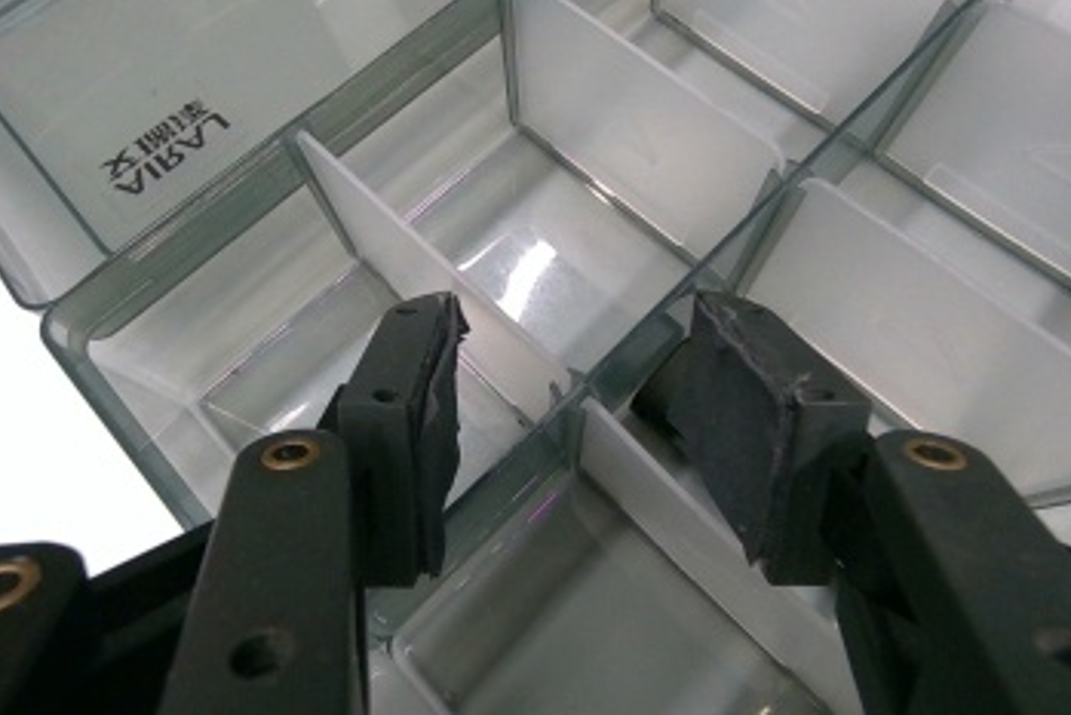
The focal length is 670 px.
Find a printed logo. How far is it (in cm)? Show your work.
Location: (145, 161)
Edge pixels: (112, 186), (212, 111)
Apparent span = sqrt((212 - 112)^2 + (186 - 111)^2) = 125 px
Actual span ≈ 2.6 cm
Depth = focal length * actual span / apparent span = 670 * 2.6 / 125 = 13.9 cm
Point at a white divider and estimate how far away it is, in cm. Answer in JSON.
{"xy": [354, 200], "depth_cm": 10.8}
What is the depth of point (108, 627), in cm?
5.9
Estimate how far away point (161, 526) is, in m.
0.128
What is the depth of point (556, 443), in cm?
9.6
